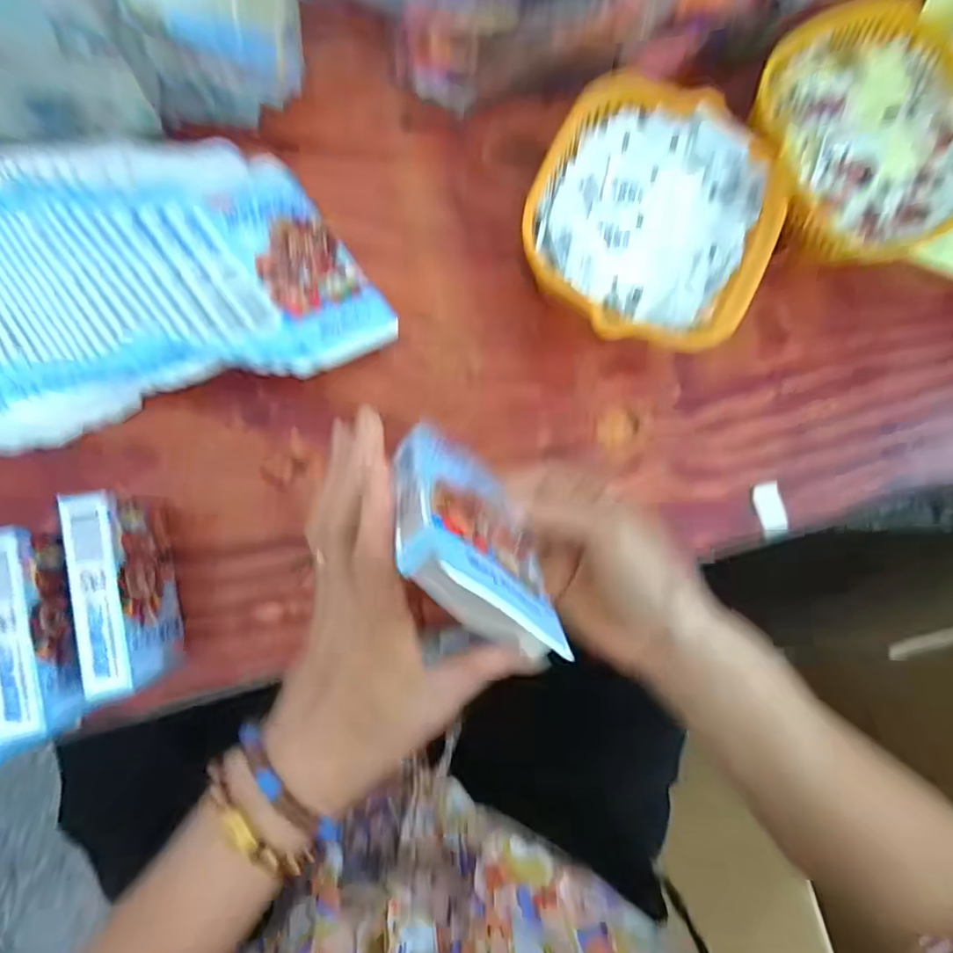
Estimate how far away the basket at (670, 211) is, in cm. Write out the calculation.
Edge pixels: (655, 79), (655, 345)
Physical span ≈ 16.2 cm
Span in the image = 345 − 79 = 266 px
Focal length ≈ 570 px
Depth = focal length × physical span / span in the image = 570 × 16.2 / 266 = 34.7 cm
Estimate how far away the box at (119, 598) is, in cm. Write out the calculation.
Edge pixels: (105, 491), (133, 695)
Physical span ≈ 10.6 cm
Span in the image = √((133 − 105)² + (695 − 491)²) = 206 px
Depth = focal length × physical span / span in the image = 570 × 10.6 / 206 = 29.3 cm
